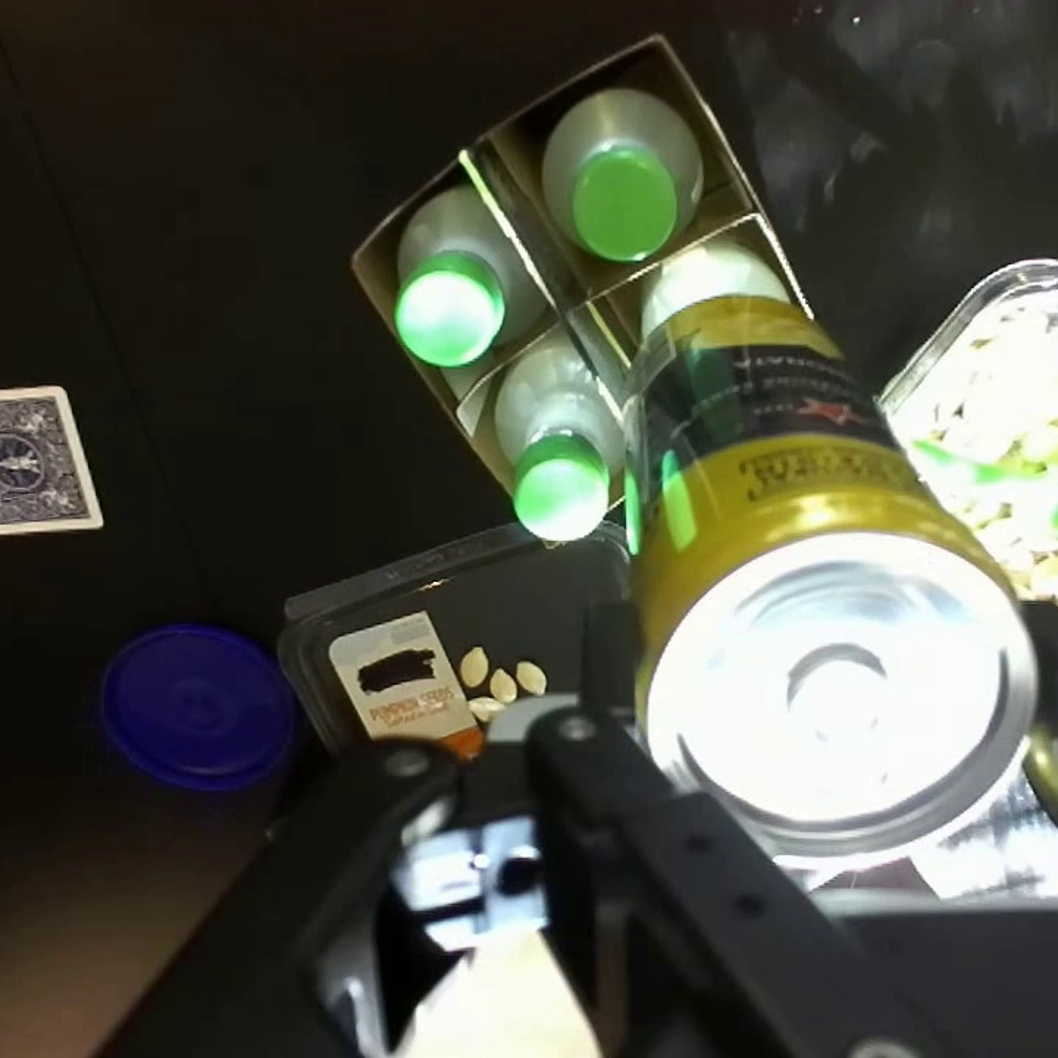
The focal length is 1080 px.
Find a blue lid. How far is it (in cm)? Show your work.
Pixel: (194, 692)
Edges: (102, 707), (294, 707)
Size in the image = 294 − 102 = 192 px
Real size ≈ 9.1 cm
Depth = focal length × real size / size in the image = 1080 × 9.1 / 192 = 51.2 cm
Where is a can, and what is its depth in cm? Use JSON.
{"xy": [835, 678], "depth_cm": 15.4}
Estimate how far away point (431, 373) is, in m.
0.335
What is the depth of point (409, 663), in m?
0.500
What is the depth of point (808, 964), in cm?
7.8
